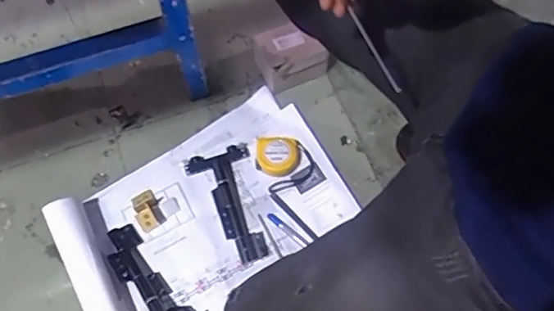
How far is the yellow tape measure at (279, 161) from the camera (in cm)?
88.0
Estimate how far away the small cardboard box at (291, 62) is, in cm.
94.1
